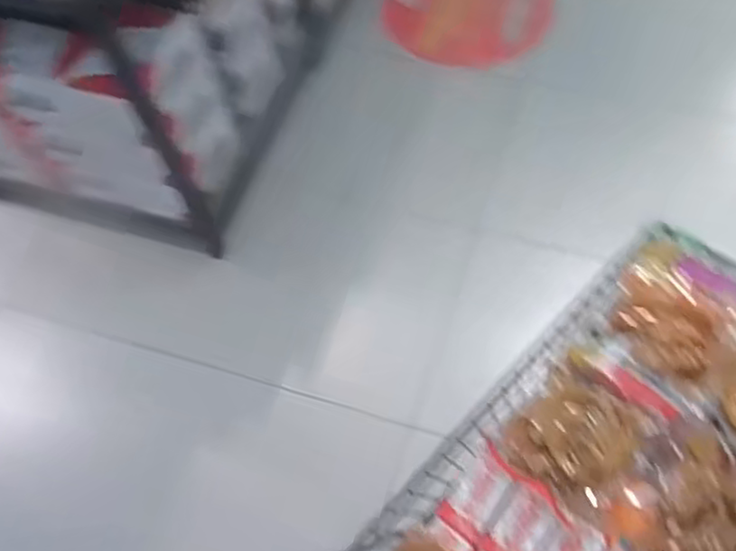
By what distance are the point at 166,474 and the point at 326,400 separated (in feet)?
1.513

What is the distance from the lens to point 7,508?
69.30 inches

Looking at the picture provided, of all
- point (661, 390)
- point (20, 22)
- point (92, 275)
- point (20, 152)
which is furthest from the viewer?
point (92, 275)

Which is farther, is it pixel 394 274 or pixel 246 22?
pixel 394 274

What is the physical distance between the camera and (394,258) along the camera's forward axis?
1.999m

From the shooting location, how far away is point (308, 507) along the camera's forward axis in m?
1.846

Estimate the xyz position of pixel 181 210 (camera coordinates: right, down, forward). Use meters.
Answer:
(-0.465, -0.164, 1.769)

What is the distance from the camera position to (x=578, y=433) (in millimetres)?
905

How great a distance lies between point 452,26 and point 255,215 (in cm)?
82.2

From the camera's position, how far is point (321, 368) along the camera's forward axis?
6.366ft

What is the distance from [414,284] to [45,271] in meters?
0.974

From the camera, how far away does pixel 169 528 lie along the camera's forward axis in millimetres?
1823

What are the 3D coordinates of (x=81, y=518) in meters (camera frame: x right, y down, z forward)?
(-0.728, 0.618, 1.800)

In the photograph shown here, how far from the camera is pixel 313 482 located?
1.864 m

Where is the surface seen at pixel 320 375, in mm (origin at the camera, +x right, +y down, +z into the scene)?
(-132, 277, 1934)

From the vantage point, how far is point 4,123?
162.1 centimetres

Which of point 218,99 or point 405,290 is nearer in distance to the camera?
point 218,99

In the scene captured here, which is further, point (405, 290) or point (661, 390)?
point (405, 290)

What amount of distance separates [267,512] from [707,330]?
4.237 feet

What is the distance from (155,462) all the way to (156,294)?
0.447 m

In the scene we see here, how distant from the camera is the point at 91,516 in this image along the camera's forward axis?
1805 millimetres

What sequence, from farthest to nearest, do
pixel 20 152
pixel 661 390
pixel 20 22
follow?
pixel 20 152 > pixel 20 22 > pixel 661 390

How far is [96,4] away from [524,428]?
3.670 ft
